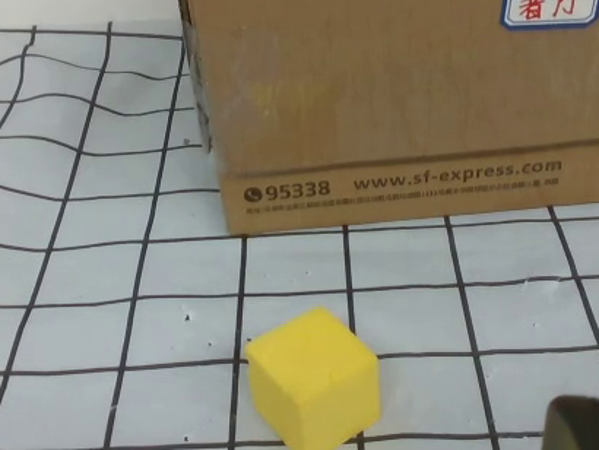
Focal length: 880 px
Is the camera closer to the yellow cube at (311, 380) than to pixel (545, 66)? Answer yes or no. -> Yes
Tell me if pixel (516, 328) is nearer to the camera than 20 centimetres. Answer yes or no. -> No
How far is the yellow cube at (311, 380) to pixel (2, 222) (centimetres)? -> 19.3 centimetres
Depth-wise, pixel (230, 138) or pixel (206, 167): which comes first? -> Pixel (230, 138)
what depth is pixel (51, 238) at
(Unit: centimetres) -> 40.3 centimetres
How far away does pixel (2, 222) sit from the point where this was shot (centimetres)? -> 41.1 centimetres
